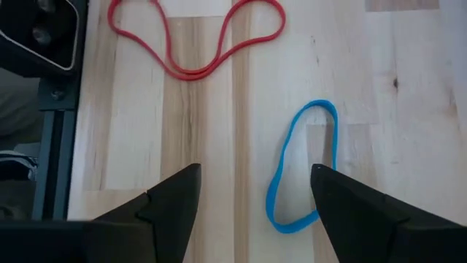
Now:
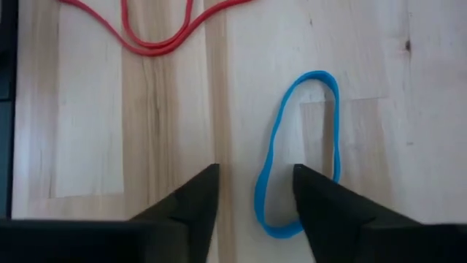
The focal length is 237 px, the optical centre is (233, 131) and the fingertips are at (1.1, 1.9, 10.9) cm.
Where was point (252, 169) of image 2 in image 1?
[265, 176]
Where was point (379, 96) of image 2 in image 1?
[371, 122]
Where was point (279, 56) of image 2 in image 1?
[291, 86]
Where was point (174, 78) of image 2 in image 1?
[205, 99]
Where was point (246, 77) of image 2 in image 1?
[264, 101]
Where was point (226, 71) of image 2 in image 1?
[247, 95]
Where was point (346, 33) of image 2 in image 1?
[346, 71]
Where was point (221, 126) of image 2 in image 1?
[241, 140]
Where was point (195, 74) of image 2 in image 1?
[222, 97]
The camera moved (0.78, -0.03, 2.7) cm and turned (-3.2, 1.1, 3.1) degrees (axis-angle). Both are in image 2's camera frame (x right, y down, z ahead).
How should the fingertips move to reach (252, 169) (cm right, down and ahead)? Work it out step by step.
Match in image 1: (265, 176)
Lens distortion: small
Without the rotation = (265, 176) rotated by (3.2, -1.1, -3.1) degrees = (262, 161)
Disparity in x = 262 - 252 = 10 px
Pixels from centre = 262 - 233 = 29 px
Depth = (focal length · move right - pixels from centre · move ahead) / disparity = (237 · 0.78 - 29 · 2.7) / 10 = (184.86 - 78.3) / 10 = 106.56 / 10 = 10.7 cm
Right of the camera = (x - centre x) · depth / focal length = (252 - 233) · 10.7 / 237 = 0.9 cm
Down from the camera = (y - centre y) · depth / focal length = (169 - 131) · 10.7 / 237 = 1.7 cm
From the fingertips = (right, down, depth) - fingertips = (0.9, 1.7, 10.7) - (1.1, 1.9, 10.9) = (-0.2, -0.2, -0.2) cm
Is that point where the fingertips would close? yes
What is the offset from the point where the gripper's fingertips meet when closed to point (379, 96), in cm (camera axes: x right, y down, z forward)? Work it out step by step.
Match in image 1: (371, 122)
Lens distortion: small, but there's too little parallax to triangulate reliably
Depth by eye ≈ 11.1 cm
Right of the camera = (x - centre x) · depth / focal length = (379 - 233) · 11.1 / 237 = 6.8 cm
Down from the camera = (y - centre y) · depth / focal length = (96 - 131) · 11.1 / 237 = -1.6 cm
From the fingertips = (right, down, depth) - fingertips = (6.8, -1.6, 11.1) - (1.1, 1.9, 10.9) = (5.7, -3.5, 0.2) cm
Is that point where the fingertips would close? no
